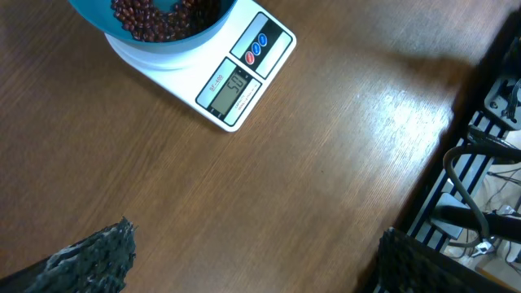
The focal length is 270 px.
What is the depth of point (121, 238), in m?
0.09
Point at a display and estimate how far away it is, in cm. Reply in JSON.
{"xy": [232, 89], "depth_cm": 32.3}
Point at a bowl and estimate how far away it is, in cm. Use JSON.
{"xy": [103, 16], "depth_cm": 26.0}
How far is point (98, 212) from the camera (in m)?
0.31
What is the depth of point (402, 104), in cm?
37.5
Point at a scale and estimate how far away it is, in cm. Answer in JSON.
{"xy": [217, 76], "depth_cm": 31.8}
